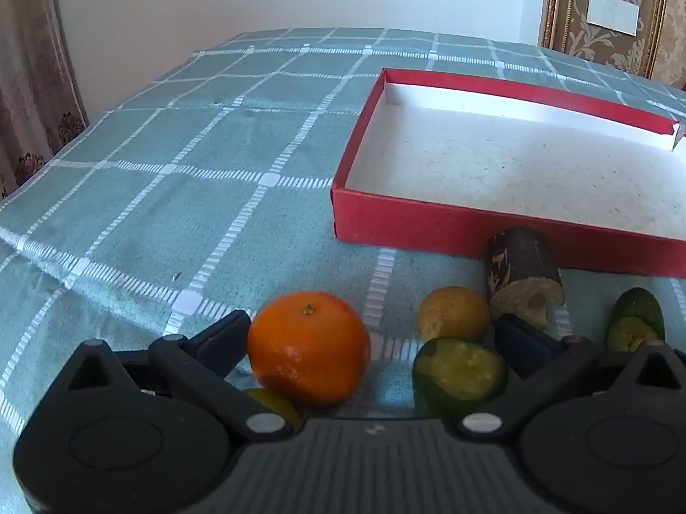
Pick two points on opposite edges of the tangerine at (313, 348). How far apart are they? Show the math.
Actual size: about 4.2 cm
Edge pixels: (254, 317), (363, 375)
Size in pixels = sqrt((363 - 254)^2 + (375 - 317)^2) = 123 px
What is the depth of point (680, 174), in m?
0.26
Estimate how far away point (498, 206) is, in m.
0.21
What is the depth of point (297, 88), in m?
0.36
